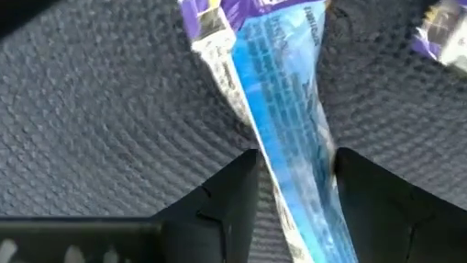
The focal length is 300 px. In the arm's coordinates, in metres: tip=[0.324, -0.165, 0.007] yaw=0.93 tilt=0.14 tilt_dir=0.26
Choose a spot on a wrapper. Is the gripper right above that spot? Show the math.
Wrapper: pixel (294, 159)
Spot straight below the gripper: (300, 163)
Gap right in the picture ≈ -0.004 m
Gap up in the picture ≈ 0.005 m
Picture right, in the arm's axes = (cos(yaw), sin(yaw)) = (cos(0.93), sin(0.93)) = (0.598, 0.802)
Picture up, in the arm's axes = (-sin(yaw), cos(yaw)) = (-0.802, 0.598)
Move = gap right × picture right + gap up × picture up = -0.004 × (0.598, 0.802) + 0.005 × (-0.802, 0.598) = (-0.006, 0.000) m
New position = tip + move = (0.324, -0.165) + (-0.006, 0.000) = (0.318, -0.165) m
Length of the move = √((-0.006)² + 0.000²) = 0.006 m
Lined up (within 0.02 m)? 0.006 < 0.02, so yes
